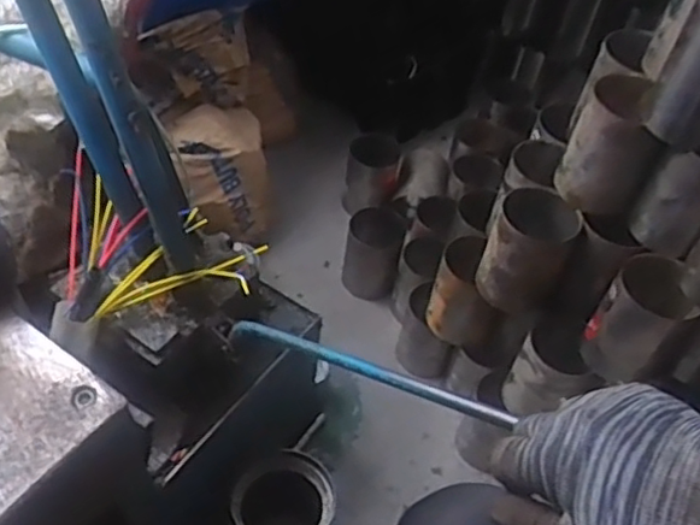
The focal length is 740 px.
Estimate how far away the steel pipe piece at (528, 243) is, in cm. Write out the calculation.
Opposite edges: (553, 191), (501, 311)
Actual size: about 16.0 cm
Size in the image = sqrt((553 - 501)^2 + (311 - 191)^2) = 131 px
Distance from the camera = focal length * actual size / size in the image = 740 * 16.0 / 131 = 90.4 cm
